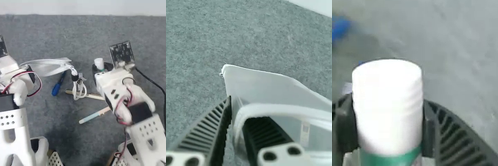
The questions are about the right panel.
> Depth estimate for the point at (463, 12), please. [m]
About 0.325 m
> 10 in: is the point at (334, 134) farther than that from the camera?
No
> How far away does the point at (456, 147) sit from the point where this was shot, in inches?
About 4.3 in
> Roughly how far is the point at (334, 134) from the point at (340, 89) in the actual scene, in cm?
About 20.6 cm
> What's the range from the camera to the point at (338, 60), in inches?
About 12.9 in
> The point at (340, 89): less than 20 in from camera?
Yes
